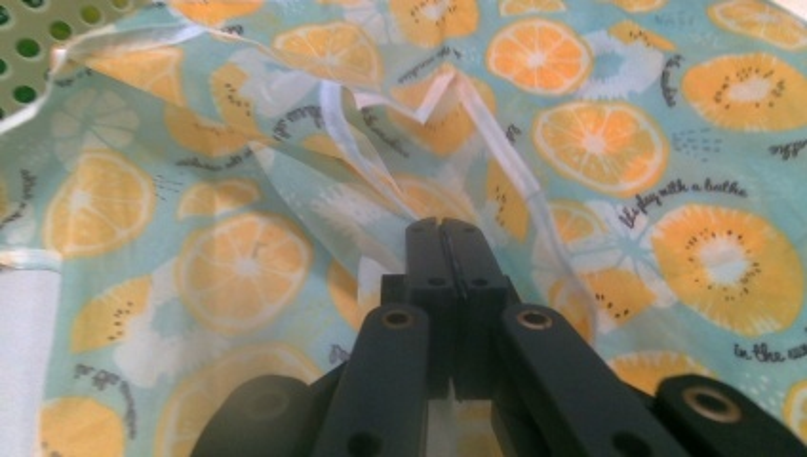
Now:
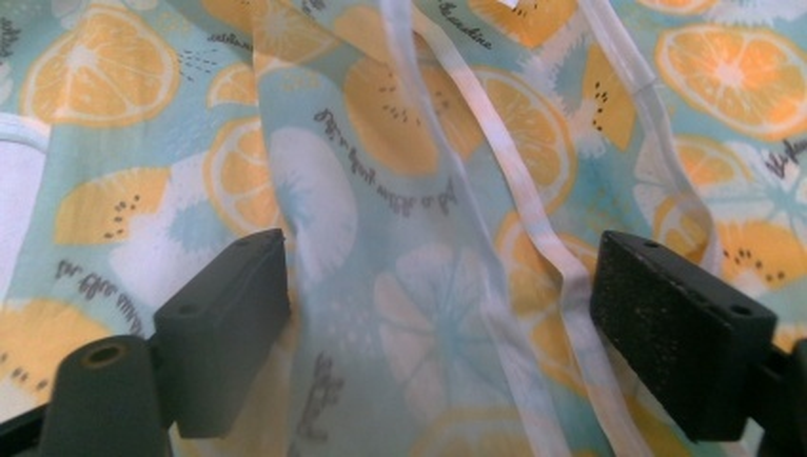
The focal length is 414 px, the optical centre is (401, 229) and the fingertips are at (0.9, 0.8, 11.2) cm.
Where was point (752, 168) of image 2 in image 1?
[607, 222]
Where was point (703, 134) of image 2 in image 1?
[569, 197]
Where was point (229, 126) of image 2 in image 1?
[194, 235]
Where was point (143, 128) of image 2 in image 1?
[130, 246]
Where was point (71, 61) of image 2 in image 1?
[72, 204]
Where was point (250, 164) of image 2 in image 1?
[210, 265]
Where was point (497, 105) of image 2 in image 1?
[416, 209]
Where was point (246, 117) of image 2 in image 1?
[207, 226]
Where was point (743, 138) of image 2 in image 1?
[602, 196]
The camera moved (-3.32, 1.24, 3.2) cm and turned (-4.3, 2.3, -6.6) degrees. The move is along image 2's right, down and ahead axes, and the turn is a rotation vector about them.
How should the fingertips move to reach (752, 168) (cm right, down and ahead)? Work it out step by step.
In image 1: (607, 222)
Lens distortion: small
Corrected for the turn = (607, 222) rotated by (4.3, -2.3, 6.6) degrees = (588, 214)
Parallax in x = 588 - 752 = -164 px
Pixels from centre = 588 - 401 = 187 px
Depth = (focal length × move right - pixels from centre × move ahead) / parallax = (414 × (-3.32) - 187 × 3.2) / (-164) = (-1374.48 - 598.4) / (-164) = -1972.88 / (-164) = 12.0 cm
Right of the camera = (x - centre x) × depth / focal length = (752 - 401) × 12.0 / 414 = 10.2 cm
Down from the camera = (y - centre y) × depth / focal length = (168 - 229) × 12.0 / 414 = -1.8 cm
Offset = (right, down, depth) - fingertips = (10.2, -1.8, 12.0) - (0.9, 0.8, 11.2) = (9.3, -2.6, 0.8) cm
Would the fingertips close on that exact spot? no
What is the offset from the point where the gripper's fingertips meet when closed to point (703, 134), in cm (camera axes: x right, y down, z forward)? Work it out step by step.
In image 1: (569, 197)
Lens distortion: small
Corrected for the turn = (569, 197) rotated by (4.3, -2.3, 6.6) degrees = (555, 185)
Parallax in x = 555 - 703 = -148 px
Pixels from centre = 555 - 401 = 154 px
Depth = (focal length × move right - pixels from centre × move ahead) / parallax = (414 × (-3.32) - 154 × 3.2) / (-148) = (-1374.48 - 492.8) / (-148) = -1867.28 / (-148) = 12.6 cm
Right of the camera = (x - centre x) × depth / focal length = (703 - 401) × 12.6 / 414 = 9.2 cm
Down from the camera = (y - centre y) × depth / focal length = (134 - 229) × 12.6 / 414 = -2.9 cm
Offset = (right, down, depth) - fingertips = (9.2, -2.9, 12.6) - (0.9, 0.8, 11.2) = (8.3, -3.7, 1.4) cm
Would the fingertips close on that exact spot? no
